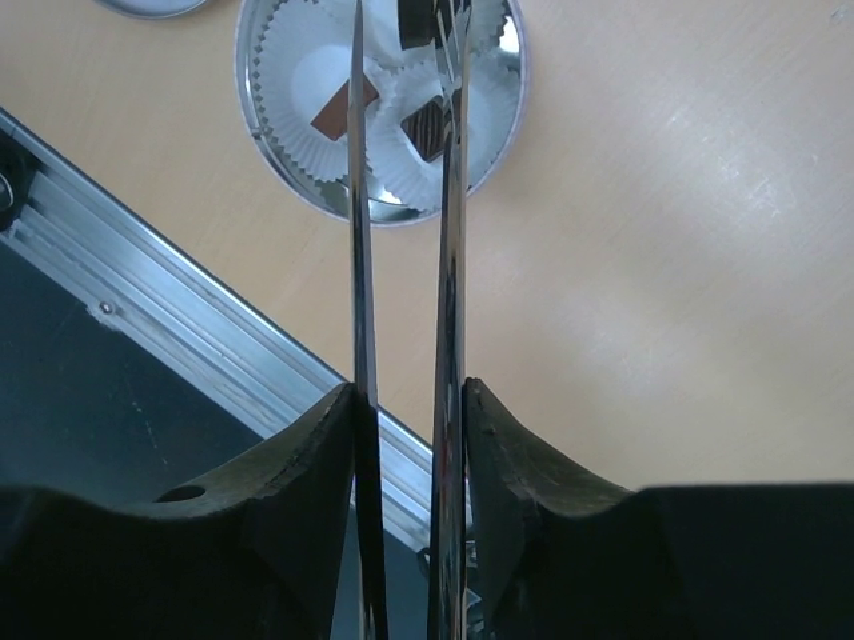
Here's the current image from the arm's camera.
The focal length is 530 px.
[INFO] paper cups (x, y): 300,67
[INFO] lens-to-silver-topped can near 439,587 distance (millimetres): Not found.
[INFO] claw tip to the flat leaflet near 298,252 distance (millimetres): Flat leaflet not visible.
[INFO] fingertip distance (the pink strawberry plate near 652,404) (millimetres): No pink strawberry plate in view.
